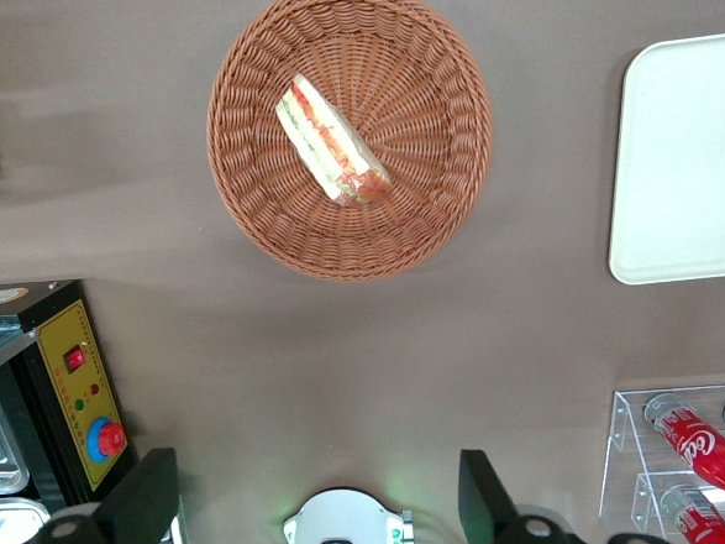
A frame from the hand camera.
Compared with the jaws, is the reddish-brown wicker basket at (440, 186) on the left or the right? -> right
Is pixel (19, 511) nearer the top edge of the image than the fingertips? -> no
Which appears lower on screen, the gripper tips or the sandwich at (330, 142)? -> the gripper tips
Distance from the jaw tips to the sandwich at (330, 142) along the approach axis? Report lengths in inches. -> 12.3
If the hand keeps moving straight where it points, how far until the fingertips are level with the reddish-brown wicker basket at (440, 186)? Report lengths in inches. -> 15.8
